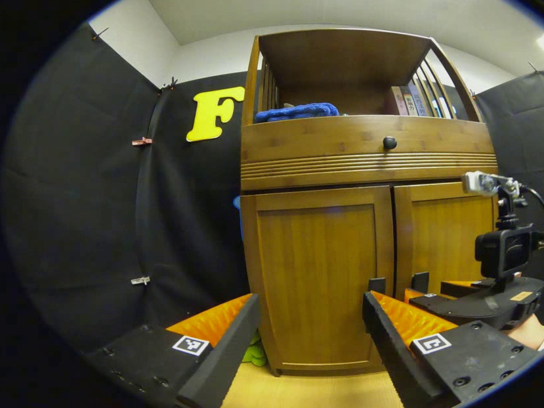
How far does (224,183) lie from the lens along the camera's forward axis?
0.89 meters

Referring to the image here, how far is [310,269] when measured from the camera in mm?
358

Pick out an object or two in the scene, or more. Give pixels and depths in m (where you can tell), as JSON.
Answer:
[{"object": "green toy", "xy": [253, 352]}, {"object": "round dark knob", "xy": [390, 143], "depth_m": 0.308}, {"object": "cabinet", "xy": [317, 272], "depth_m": 0.355}, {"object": "blue cloth", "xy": [298, 112], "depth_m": 0.420}]

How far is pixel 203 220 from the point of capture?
900 millimetres

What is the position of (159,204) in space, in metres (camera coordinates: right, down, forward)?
(-0.548, 0.010, 0.909)

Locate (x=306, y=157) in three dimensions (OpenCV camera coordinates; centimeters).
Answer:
(6.0, -9.5, 36.7)

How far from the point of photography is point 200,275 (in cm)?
90.5

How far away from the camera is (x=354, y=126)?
34.3 centimetres

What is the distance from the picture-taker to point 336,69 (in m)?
0.63

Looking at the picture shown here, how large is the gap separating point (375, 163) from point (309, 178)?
12.4 centimetres

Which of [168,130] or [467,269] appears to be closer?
[467,269]

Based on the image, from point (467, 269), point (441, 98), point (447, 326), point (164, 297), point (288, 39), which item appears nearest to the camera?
point (447, 326)

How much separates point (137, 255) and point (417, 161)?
1.11 m

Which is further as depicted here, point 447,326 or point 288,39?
point 288,39

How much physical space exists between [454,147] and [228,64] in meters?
1.28

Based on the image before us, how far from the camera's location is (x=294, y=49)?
533 millimetres

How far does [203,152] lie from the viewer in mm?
908

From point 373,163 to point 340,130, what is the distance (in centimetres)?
9.5
